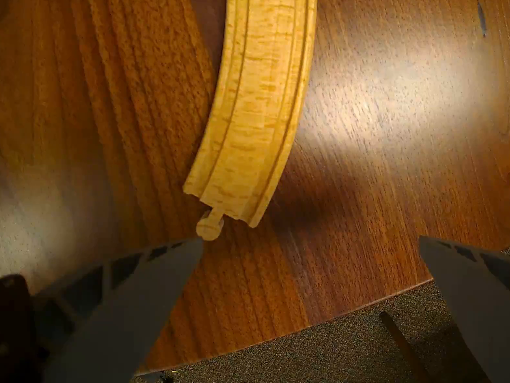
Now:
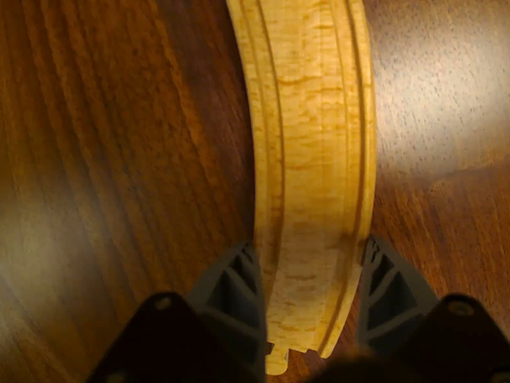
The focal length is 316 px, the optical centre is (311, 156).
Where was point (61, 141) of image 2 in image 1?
[84, 45]
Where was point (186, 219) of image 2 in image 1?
[183, 107]
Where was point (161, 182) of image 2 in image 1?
[165, 77]
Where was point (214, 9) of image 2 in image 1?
out of view
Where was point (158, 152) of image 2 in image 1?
[164, 52]
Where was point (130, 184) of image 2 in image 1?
[138, 79]
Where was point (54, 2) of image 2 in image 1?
out of view
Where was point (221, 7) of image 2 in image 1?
out of view
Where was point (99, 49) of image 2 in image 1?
out of view
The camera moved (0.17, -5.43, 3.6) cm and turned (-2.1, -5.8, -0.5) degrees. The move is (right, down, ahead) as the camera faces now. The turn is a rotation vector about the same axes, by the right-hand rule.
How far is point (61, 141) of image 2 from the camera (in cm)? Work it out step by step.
Match in image 1: (84, 45)
Lens distortion: too large to triangulate
Depth ≈ 11.2 cm
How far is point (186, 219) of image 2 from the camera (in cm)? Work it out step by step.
Match in image 1: (183, 107)
Lens distortion: small
Without the rotation = (183, 107) rotated by (2.1, 5.8, 0.5) degrees = (219, 96)
Shift in y = 96 - 219 = -123 px
Pixels from centre = 96 - 156 = -60 px
Depth = (focal length · move down - pixels from centre · move ahead) / shift = (316 · (-5.43) - (-60) · 3.6) / (-123) = (-1715.88 - (-216)) / (-123) = -1499.88 / (-123) = 12.2 cm
